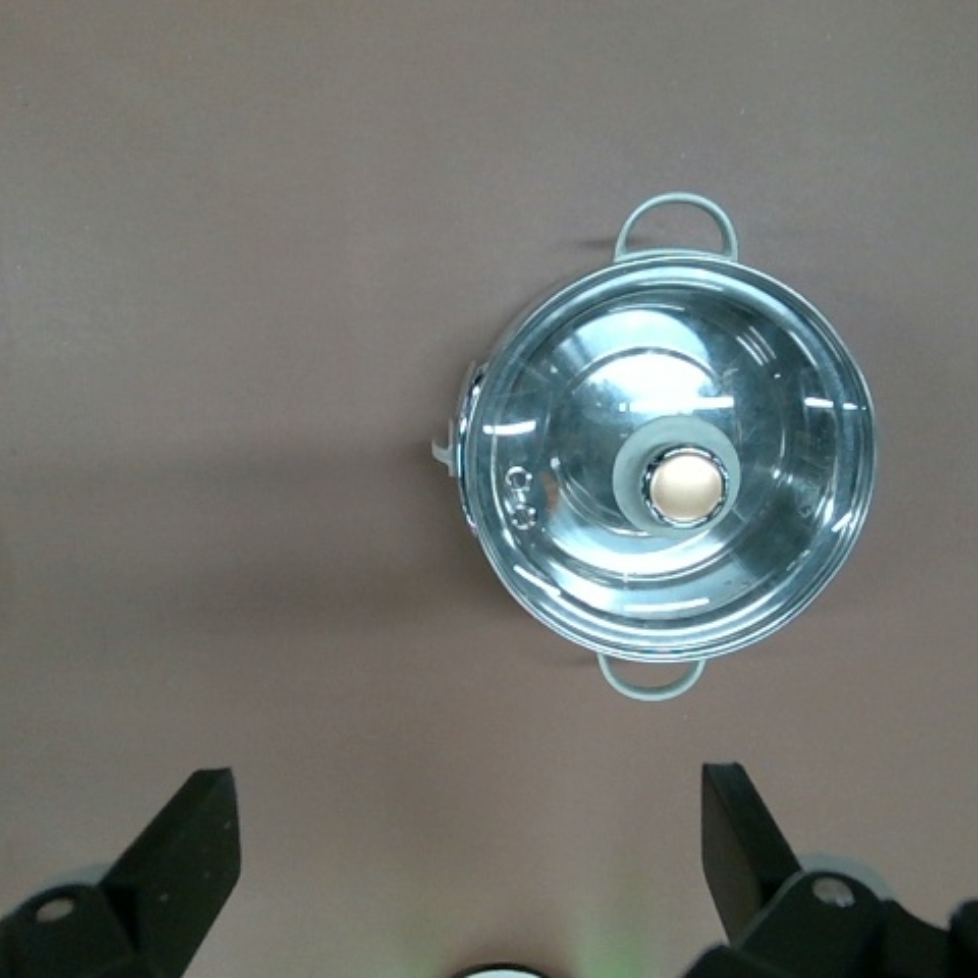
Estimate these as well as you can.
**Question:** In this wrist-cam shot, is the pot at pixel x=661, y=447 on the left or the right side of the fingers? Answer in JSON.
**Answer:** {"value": "right"}

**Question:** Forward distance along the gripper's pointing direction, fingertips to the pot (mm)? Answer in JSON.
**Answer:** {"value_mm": 258}

